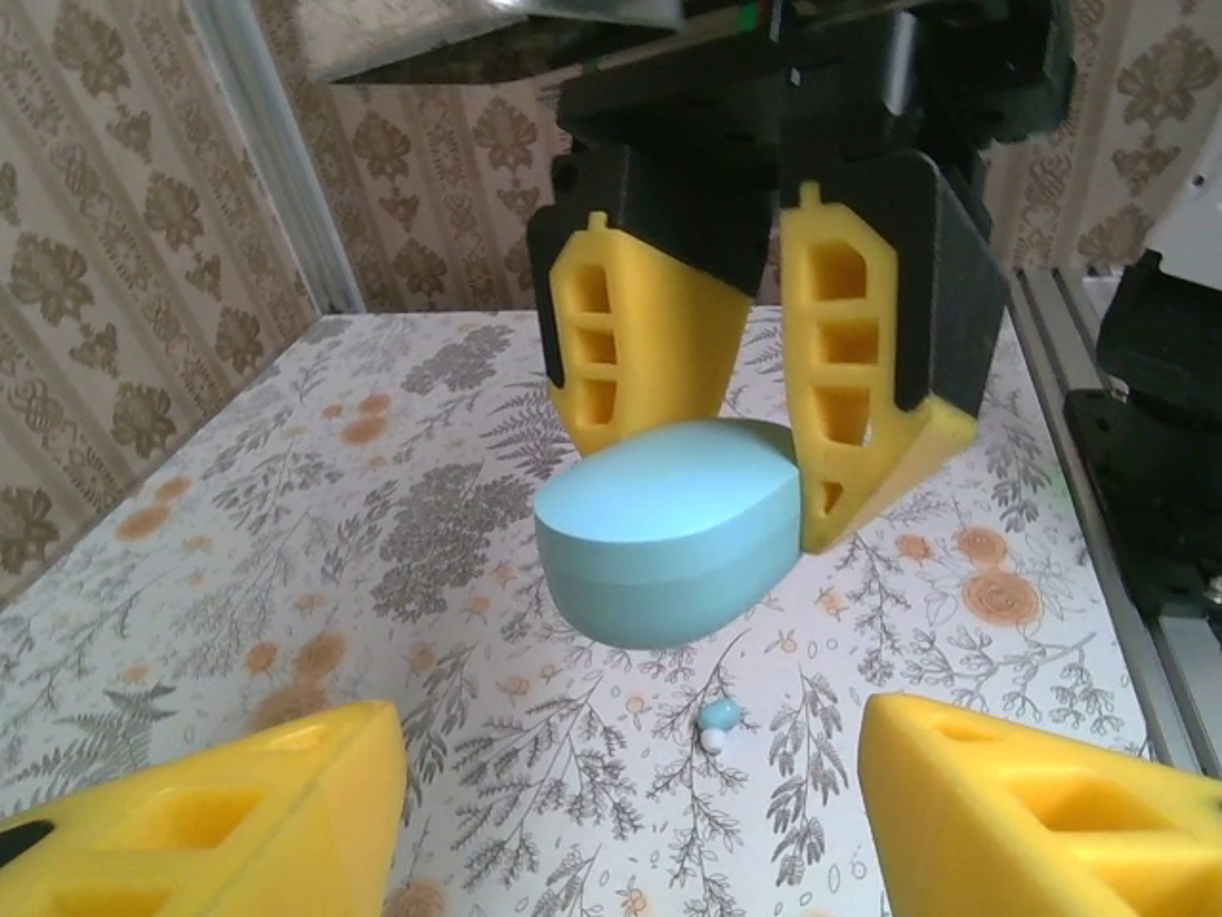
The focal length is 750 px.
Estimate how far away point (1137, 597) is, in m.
0.39
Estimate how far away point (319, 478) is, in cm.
59.1
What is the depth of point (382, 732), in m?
0.09
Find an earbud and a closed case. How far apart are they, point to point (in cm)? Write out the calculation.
Earbud: at (720, 719), depth ≈ 36.3 cm
Closed case: at (669, 537), depth ≈ 11.5 cm
Difference across the image ≈ 12.3 cm
Depth difference = 36.3 - 11.5 = 24.8 cm
Straight-line distance = √(difference across the image² + depth difference²) = √(12.3² + 24.8²) = 27.7 cm
